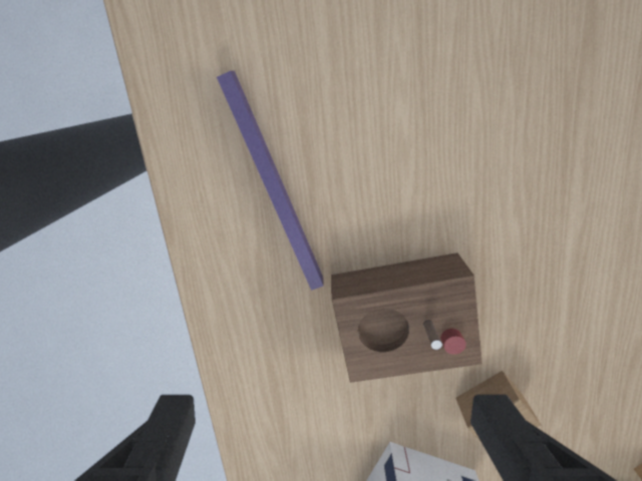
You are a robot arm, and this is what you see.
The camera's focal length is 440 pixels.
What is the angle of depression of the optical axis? 69 deg
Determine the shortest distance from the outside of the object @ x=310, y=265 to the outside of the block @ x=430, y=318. 0.5 cm
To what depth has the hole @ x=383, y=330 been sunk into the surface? 0.9 cm
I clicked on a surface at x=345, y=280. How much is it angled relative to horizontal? 90 deg
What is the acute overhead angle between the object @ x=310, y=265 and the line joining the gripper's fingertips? 68 deg
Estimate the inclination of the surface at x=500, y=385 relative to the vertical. 0 deg
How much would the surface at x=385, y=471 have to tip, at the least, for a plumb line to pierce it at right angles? 90 deg
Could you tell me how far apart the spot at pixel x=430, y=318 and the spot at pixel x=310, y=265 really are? 8.3 cm
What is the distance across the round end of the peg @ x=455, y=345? 1.3 cm
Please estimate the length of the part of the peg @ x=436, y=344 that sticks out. 2.3 cm
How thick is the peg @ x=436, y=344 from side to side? 0.6 cm
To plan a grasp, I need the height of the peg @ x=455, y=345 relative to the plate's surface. 0.9 cm
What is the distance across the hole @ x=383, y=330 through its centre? 3.3 cm
